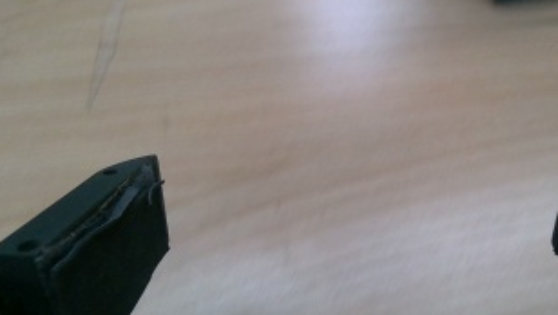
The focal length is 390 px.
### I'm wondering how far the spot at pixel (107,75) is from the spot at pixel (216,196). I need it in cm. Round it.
10 centimetres

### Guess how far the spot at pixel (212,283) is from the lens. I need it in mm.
141 millimetres

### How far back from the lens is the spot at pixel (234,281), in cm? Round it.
14 centimetres

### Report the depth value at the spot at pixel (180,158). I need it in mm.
173 millimetres

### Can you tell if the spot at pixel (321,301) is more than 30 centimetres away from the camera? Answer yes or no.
No

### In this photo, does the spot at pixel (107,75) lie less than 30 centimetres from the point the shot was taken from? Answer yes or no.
Yes

